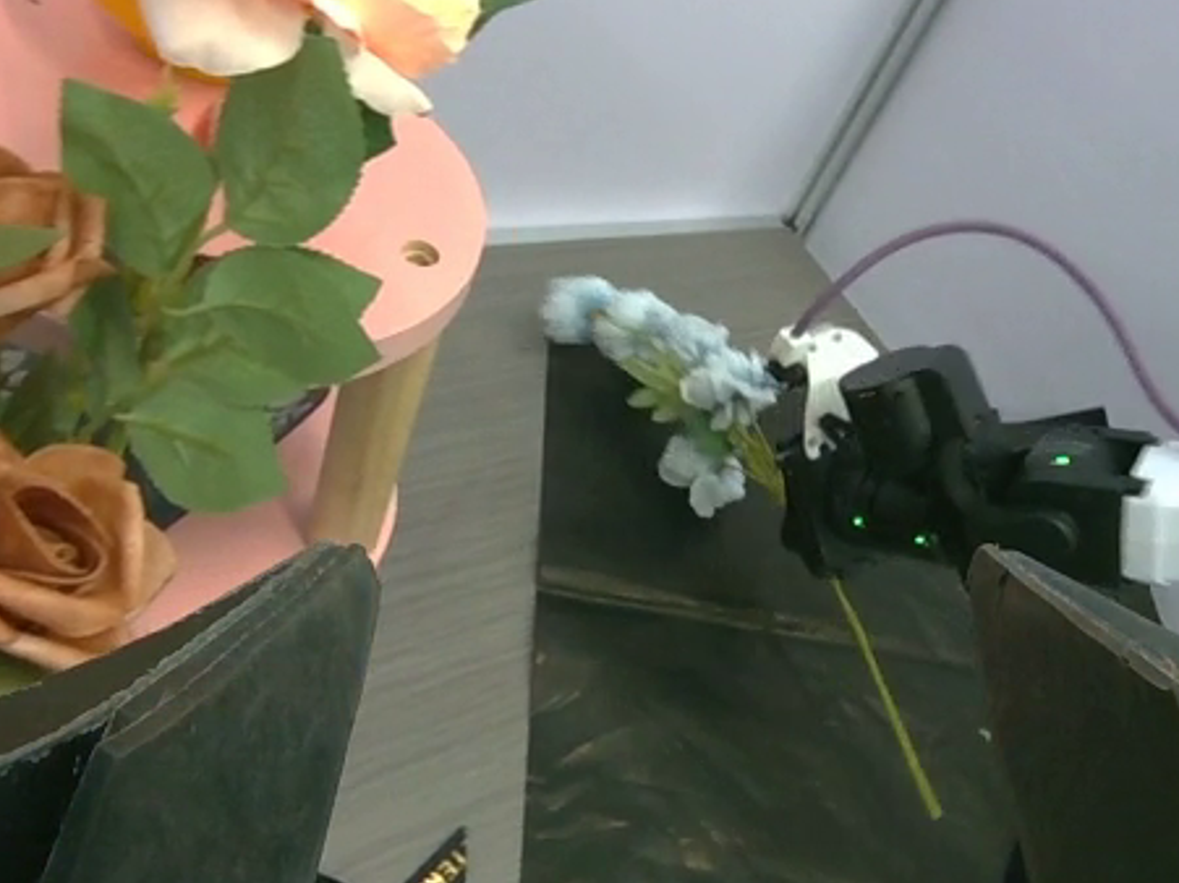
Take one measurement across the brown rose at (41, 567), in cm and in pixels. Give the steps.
Physical span ≈ 4.6 cm
Edges: (13, 654), (83, 444)
Apparent span = sqrt((83 - 13)^2 + (654 - 444)^2) = 221 px
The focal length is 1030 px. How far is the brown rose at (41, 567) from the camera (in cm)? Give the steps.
Depth = focal length * physical span / apparent span = 1030 * 4.6 / 221 = 21.4 cm
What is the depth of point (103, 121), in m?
0.20
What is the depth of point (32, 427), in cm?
23.8
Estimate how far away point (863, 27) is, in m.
1.01
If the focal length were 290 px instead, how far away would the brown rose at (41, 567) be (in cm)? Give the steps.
Depth = focal length * physical span / apparent span = 290 * 4.6 / 221 = 6.0 cm
